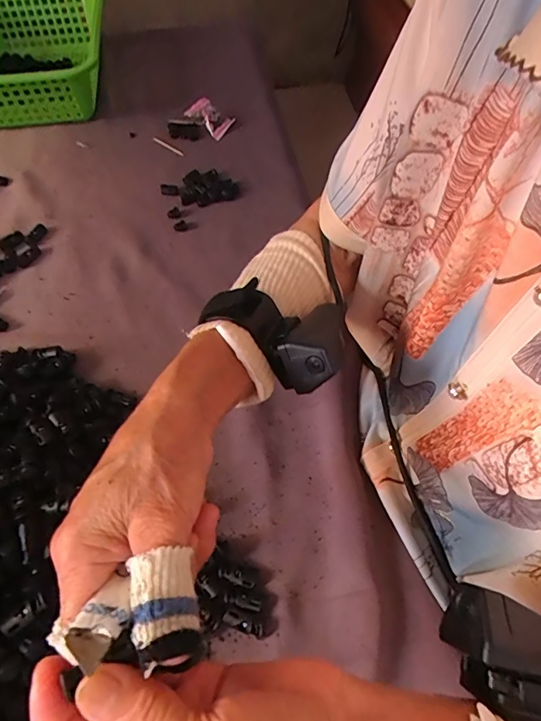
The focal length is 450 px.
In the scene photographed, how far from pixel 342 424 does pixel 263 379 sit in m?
0.118

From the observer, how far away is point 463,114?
0.737ft

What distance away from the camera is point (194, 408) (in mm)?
230

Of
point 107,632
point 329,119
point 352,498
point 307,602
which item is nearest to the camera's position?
point 107,632

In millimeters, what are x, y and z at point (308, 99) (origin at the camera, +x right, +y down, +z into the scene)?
(142, -982, 1701)

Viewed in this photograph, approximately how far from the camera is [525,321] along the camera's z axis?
0.220 m

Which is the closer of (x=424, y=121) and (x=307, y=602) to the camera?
(x=424, y=121)

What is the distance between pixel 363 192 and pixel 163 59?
72.6 centimetres

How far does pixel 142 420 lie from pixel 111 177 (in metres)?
0.470

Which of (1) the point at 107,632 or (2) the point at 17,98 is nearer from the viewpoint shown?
(1) the point at 107,632

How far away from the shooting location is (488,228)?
8.82 inches

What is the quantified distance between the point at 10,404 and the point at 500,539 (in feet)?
1.183

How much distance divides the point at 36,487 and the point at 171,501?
0.534 feet

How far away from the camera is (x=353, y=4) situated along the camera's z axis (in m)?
1.440

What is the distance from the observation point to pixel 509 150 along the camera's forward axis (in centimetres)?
19.2

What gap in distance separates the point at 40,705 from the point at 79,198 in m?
0.529

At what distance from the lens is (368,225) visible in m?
0.304

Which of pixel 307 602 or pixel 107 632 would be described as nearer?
pixel 107 632

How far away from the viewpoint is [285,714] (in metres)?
0.160

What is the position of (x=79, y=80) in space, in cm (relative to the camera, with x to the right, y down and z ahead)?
(-24.9, -36.5, 58.8)

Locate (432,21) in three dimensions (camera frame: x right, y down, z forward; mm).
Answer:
(76, -158, 211)

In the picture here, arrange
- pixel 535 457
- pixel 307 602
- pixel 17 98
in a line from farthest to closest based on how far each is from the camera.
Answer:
1. pixel 17 98
2. pixel 307 602
3. pixel 535 457

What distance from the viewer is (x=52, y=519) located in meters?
0.296
